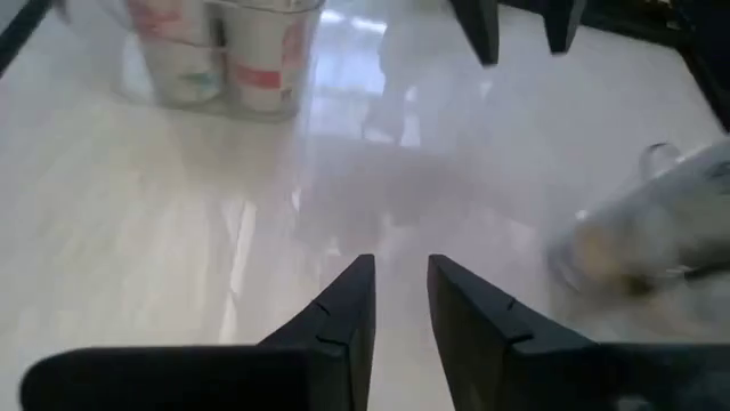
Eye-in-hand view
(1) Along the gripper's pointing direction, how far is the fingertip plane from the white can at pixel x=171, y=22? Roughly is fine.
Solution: 0.17 m in the pointing direction.
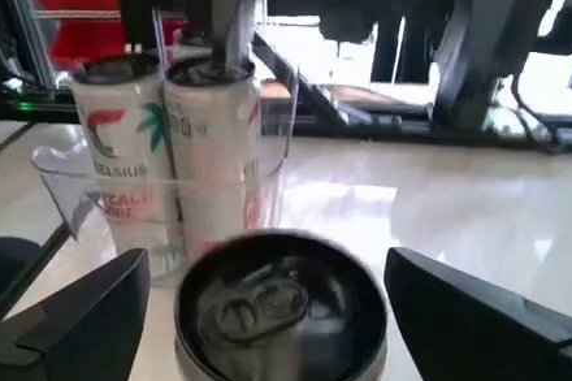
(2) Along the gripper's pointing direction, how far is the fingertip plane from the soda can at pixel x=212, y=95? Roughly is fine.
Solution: 0.13 m in the pointing direction.
